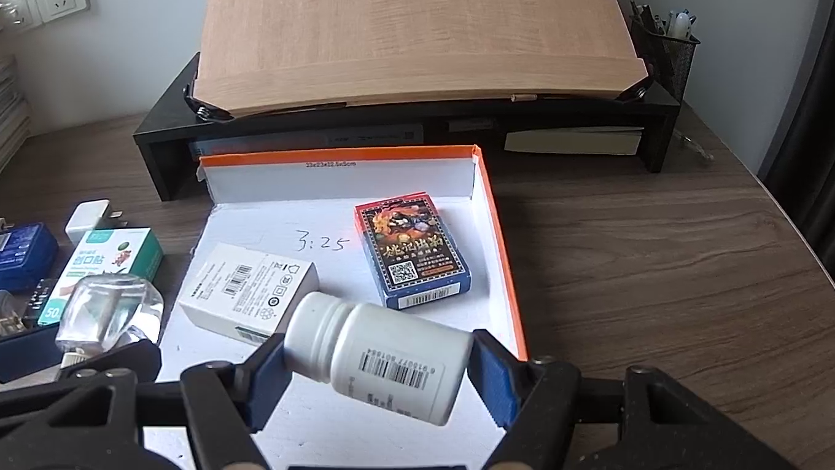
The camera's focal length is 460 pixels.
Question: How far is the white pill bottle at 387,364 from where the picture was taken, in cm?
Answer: Somewhere near 11.8 cm.

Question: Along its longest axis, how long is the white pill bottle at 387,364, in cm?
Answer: About 5.1 cm.

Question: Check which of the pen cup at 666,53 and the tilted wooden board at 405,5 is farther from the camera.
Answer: That's the pen cup.

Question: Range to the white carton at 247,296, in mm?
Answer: Its depth is about 276 mm.

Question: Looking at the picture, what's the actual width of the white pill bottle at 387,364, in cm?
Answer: My estimate is 2.8 cm.

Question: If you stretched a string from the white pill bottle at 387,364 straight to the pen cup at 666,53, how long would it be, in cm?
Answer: I'd say 52.5 cm.

